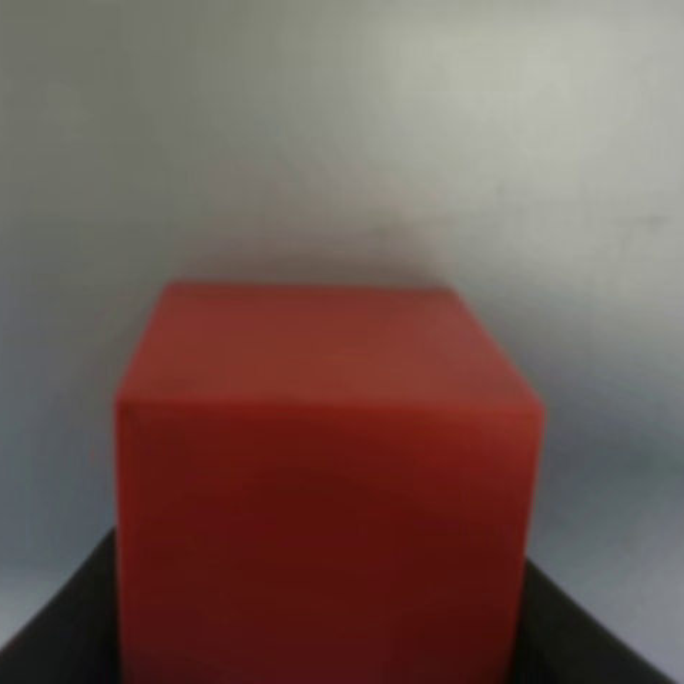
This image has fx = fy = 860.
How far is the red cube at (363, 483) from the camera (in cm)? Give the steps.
True span: about 3.8 cm
Opposite edges: (117, 483), (533, 483)
Apparent span = 533 - 117 = 416 px
Distance = focal length * true span / apparent span = 860 * 3.8 / 416 = 7.9 cm
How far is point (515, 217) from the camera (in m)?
0.115
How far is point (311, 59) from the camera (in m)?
0.107
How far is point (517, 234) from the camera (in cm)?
11.6
